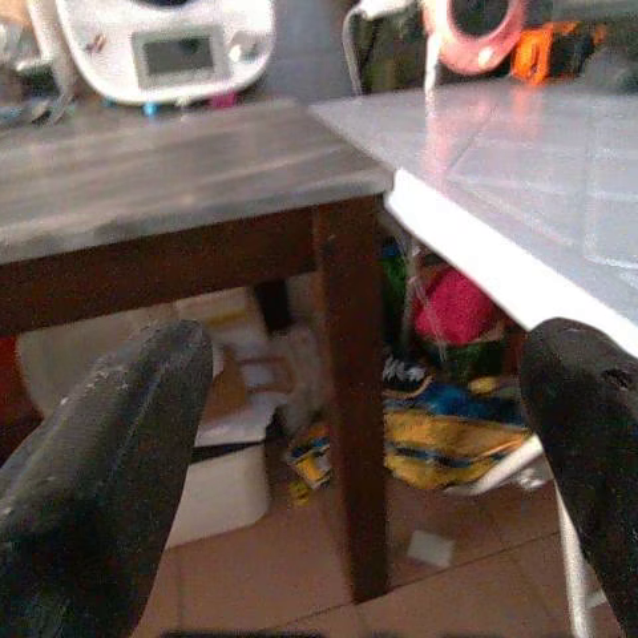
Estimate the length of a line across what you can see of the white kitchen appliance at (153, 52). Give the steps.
Real size ≈ 26.8 cm
Edges: (71, 52), (270, 52)
Size in the image = 270 - 71 = 199 px
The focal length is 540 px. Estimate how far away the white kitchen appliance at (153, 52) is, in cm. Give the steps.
Distance = focal length × real size / size in the image = 540 × 26.8 / 199 = 72.7 cm
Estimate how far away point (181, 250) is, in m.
0.44
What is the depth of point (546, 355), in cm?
9.1
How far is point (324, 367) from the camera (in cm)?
60.3
